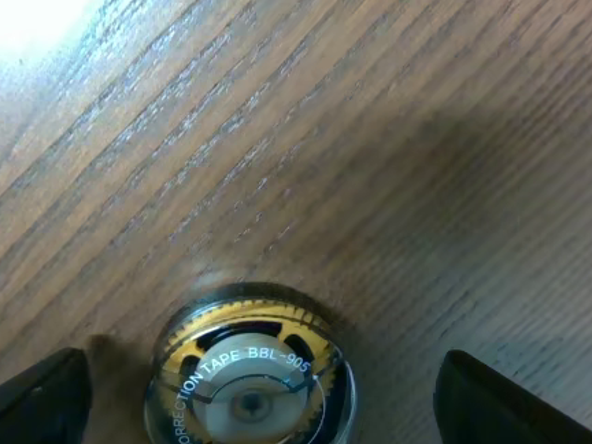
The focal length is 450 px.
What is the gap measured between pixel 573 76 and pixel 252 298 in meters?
0.088

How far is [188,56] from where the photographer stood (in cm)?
8.6

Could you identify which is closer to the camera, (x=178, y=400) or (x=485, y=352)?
(x=178, y=400)

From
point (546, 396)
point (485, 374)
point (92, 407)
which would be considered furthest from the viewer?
point (546, 396)

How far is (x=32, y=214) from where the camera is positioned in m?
0.089

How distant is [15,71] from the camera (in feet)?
0.264

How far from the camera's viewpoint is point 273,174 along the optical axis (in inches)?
3.82

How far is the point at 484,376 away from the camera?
8.3cm

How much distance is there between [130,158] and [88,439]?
7.3 cm

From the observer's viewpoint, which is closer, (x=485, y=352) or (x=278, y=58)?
(x=278, y=58)

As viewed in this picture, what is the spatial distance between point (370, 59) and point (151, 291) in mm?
70

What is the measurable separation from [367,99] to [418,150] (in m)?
0.017

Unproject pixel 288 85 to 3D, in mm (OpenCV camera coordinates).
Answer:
(-2, -28, 92)

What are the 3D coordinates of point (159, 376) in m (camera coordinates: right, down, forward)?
(-0.031, 0.035, 0.099)

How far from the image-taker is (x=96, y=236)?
3.68 inches

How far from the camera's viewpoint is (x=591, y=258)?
121mm

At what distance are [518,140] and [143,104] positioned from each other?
84 millimetres

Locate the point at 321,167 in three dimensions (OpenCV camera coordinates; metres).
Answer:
(0.005, -0.012, 0.099)

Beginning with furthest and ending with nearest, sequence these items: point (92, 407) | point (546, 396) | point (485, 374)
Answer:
point (546, 396) > point (92, 407) > point (485, 374)

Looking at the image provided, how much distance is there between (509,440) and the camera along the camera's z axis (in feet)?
0.238

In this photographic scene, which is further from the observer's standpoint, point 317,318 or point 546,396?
point 546,396

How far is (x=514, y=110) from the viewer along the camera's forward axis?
0.339 ft

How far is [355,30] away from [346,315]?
65 millimetres
